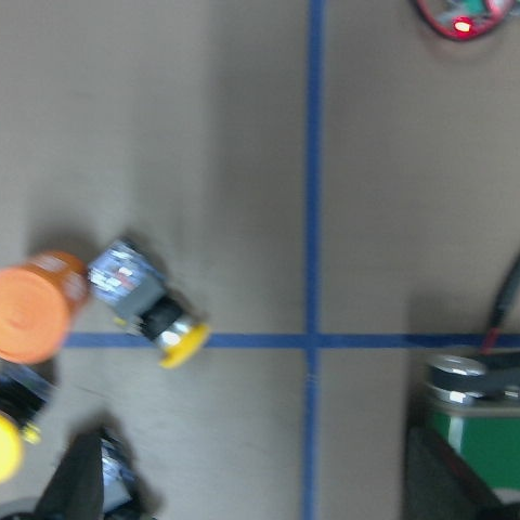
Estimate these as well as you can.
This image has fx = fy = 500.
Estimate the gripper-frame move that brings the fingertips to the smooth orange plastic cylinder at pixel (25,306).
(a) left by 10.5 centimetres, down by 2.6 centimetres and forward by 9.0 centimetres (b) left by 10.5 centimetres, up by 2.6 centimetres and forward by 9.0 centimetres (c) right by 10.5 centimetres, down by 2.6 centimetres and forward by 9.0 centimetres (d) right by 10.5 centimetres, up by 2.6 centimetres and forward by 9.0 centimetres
(b) left by 10.5 centimetres, up by 2.6 centimetres and forward by 9.0 centimetres
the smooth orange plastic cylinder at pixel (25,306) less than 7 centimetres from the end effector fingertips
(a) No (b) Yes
(a) No
